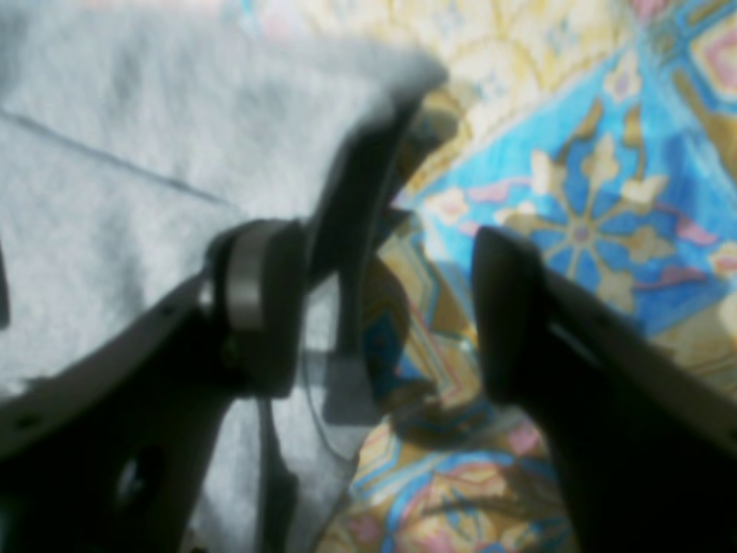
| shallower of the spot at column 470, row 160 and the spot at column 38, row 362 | the spot at column 470, row 160 |
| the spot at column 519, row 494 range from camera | 6.0 inches |
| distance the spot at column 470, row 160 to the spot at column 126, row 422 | 5.0 inches |
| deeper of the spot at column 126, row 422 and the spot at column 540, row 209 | the spot at column 540, row 209 |
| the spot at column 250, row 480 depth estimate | 5.9 inches |
